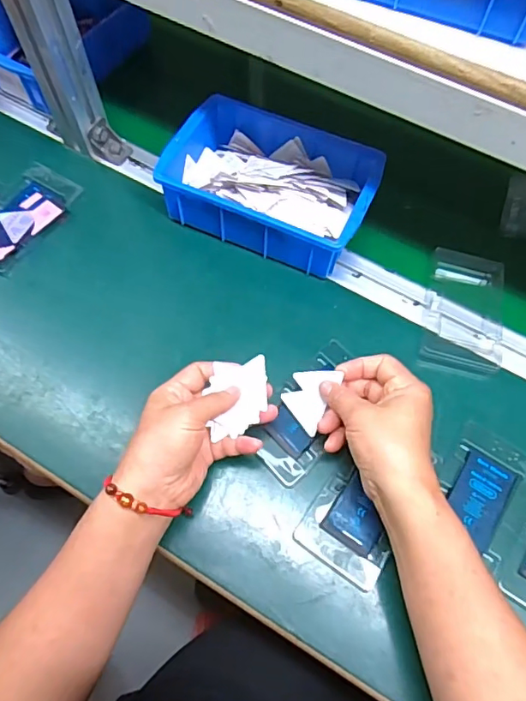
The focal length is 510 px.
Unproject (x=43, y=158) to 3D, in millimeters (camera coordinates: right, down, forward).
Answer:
(-249, -217, 582)

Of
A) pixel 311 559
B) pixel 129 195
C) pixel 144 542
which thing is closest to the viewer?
pixel 144 542

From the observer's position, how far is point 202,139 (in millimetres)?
546

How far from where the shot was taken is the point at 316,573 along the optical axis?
1.346 feet

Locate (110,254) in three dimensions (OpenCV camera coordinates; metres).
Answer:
(-0.160, -0.101, 0.536)

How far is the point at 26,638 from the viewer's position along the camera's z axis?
345mm

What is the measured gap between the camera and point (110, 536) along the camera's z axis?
362 millimetres

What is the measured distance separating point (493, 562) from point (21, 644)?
1.157ft

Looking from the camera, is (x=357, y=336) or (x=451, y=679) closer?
(x=451, y=679)

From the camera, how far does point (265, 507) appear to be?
1.419 feet

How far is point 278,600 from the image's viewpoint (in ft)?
1.326

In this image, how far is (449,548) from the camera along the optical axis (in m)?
0.340

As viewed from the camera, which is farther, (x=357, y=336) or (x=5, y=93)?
(x=5, y=93)

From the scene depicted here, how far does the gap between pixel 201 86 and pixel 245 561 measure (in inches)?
27.99

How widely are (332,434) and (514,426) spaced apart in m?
0.172

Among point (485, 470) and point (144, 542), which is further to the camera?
point (485, 470)

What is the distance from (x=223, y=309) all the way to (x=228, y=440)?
0.486 ft

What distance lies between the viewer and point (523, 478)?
0.436 m

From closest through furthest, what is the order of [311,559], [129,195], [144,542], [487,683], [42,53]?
[487,683] → [144,542] → [311,559] → [42,53] → [129,195]

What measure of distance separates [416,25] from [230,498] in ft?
1.248

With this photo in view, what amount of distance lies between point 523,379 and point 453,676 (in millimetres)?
266

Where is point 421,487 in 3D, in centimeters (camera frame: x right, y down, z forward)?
(10.9, 9.4, 35.4)

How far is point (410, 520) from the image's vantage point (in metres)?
0.351
